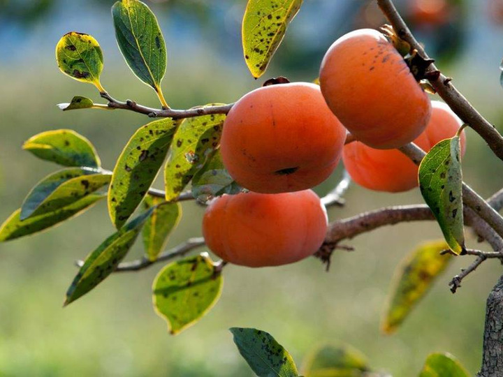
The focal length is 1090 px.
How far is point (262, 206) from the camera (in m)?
0.665
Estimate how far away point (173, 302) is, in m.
0.790
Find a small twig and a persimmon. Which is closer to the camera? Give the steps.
Small twig: at (167, 112), depth ≈ 58.6 cm
Persimmon: at (265, 227), depth ≈ 66.1 cm
Depths: 58.6 < 66.1
Answer: small twig
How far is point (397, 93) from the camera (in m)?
0.519
